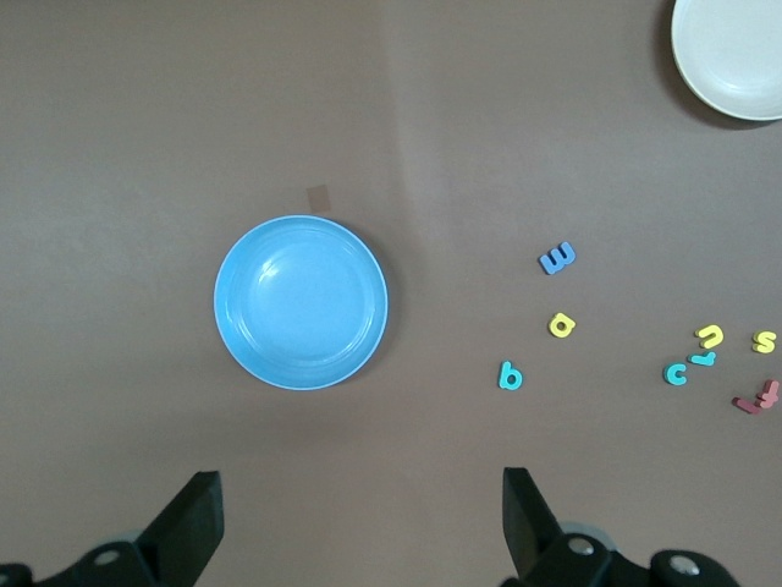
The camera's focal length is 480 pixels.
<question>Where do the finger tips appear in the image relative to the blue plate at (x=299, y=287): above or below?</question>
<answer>In the image, the finger tips are below the blue plate at (x=299, y=287).</answer>
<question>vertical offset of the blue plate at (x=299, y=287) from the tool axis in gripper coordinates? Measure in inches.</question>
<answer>Move 1.6in up.</answer>
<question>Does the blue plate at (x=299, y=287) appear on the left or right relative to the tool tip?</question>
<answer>Left.</answer>
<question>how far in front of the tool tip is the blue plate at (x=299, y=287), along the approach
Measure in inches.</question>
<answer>That'd be 15.5in.</answer>
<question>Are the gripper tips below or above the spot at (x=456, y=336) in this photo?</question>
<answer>In the photo, the gripper tips are below the spot at (x=456, y=336).</answer>
